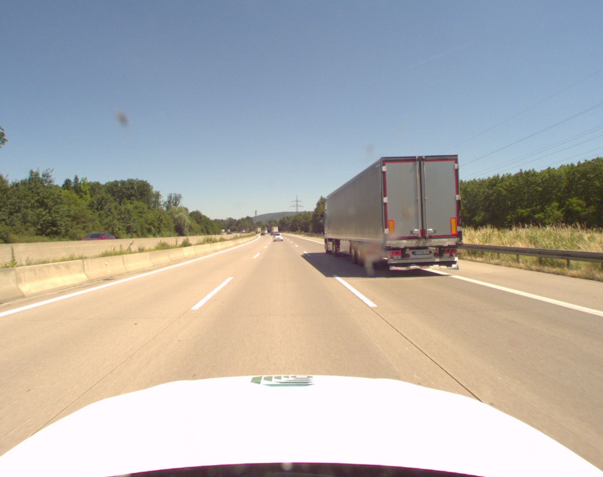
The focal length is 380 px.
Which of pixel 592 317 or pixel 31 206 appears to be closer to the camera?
pixel 592 317

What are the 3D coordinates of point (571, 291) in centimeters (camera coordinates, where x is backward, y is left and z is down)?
(-911, -605, 118)

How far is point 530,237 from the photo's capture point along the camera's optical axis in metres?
20.5

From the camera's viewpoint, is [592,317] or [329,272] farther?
[329,272]

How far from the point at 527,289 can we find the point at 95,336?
925cm

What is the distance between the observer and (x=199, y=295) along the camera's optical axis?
9394mm

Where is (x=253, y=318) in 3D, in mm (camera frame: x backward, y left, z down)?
(-6714, 880, 1386)

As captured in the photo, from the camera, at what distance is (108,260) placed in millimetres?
15331

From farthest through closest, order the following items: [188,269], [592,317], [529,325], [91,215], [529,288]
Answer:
1. [91,215]
2. [188,269]
3. [529,288]
4. [592,317]
5. [529,325]

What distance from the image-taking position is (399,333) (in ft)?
18.6

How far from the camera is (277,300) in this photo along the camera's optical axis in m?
8.49

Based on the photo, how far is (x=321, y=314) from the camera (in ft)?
23.1

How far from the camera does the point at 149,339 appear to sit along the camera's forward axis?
18.0ft

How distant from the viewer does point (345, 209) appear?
19.7 meters

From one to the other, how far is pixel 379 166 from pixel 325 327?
8345 millimetres

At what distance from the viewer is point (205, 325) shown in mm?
6198

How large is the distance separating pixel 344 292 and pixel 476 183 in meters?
5.70

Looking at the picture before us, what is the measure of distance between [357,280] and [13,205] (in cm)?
5230

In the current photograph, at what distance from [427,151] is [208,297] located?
776cm

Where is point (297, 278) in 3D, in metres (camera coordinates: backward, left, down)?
(-12.51, 0.19, 1.28)

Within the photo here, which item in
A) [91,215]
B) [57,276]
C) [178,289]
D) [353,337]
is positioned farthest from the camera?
[91,215]

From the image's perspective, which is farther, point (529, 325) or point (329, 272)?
point (329, 272)

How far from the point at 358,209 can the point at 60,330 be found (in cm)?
1258
